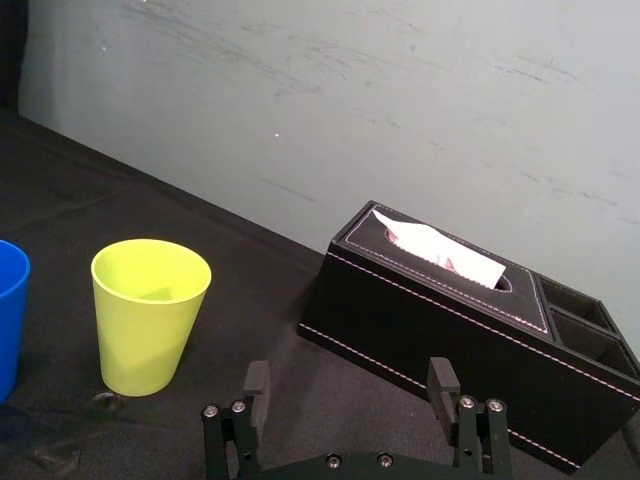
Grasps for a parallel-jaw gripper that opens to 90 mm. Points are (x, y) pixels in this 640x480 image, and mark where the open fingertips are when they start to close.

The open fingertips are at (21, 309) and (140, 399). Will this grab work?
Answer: No

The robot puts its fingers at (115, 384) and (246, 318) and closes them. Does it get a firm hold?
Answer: No

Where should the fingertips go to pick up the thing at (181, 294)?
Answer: [[68, 303], [220, 312]]

